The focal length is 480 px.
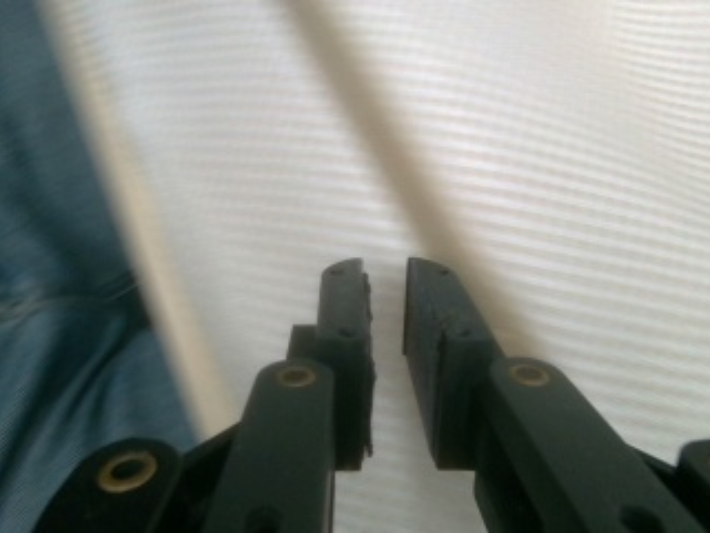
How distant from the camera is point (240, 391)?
13.2 centimetres

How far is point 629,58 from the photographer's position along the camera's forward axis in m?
0.139

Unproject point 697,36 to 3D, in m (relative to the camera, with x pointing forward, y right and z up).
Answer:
(0.138, 0.097, 0.065)

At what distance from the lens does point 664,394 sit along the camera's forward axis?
0.333 feet

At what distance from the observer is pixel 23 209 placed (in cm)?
22.1

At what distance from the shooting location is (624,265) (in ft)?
0.411

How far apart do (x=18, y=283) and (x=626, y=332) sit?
230mm

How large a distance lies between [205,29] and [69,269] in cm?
13.2

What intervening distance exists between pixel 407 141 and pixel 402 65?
0.029m

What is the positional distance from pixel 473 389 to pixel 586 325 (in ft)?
0.216

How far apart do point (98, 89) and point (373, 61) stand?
0.097m

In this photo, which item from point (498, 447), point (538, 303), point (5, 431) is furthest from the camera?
point (5, 431)

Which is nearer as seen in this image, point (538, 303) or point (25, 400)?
point (538, 303)

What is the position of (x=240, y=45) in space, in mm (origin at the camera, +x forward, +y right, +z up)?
(159, -38, 73)

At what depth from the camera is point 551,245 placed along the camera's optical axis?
0.424 feet

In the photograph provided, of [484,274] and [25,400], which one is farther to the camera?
[25,400]

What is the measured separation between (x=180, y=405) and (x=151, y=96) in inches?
4.78

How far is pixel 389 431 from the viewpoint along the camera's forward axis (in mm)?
109

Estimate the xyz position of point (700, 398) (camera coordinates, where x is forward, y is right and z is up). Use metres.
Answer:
(0.106, 0.074, -0.029)

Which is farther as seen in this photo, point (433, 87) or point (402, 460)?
point (433, 87)

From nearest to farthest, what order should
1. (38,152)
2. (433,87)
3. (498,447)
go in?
(498,447) → (433,87) → (38,152)

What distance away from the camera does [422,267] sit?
98 millimetres

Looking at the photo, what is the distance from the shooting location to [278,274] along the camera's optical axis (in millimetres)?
131
